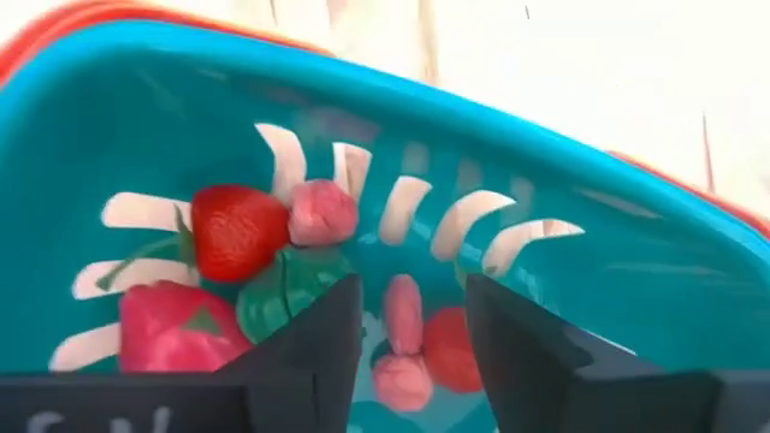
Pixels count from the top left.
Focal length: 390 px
- the stem located at (166, 242) side relative to gripper (left/right): Left
- TCP lateral offset to the teal slotted plastic tupperware: 4.2 inches left
- the stem located at (166, 242) approach-axis distance ahead of gripper: 1.8 inches
